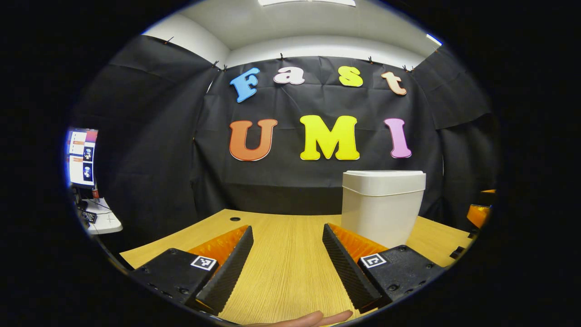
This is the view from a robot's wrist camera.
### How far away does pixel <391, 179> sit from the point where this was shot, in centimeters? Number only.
21.8

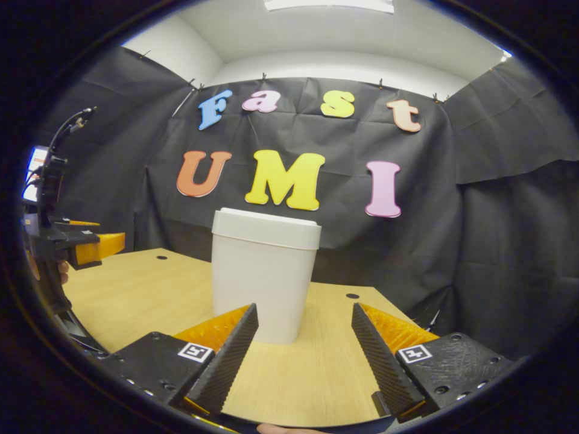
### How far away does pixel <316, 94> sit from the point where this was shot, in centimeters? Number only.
87.3

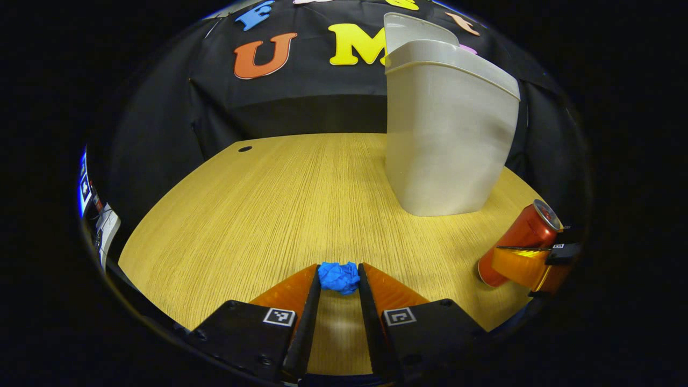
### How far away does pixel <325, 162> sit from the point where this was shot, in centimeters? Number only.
36.6

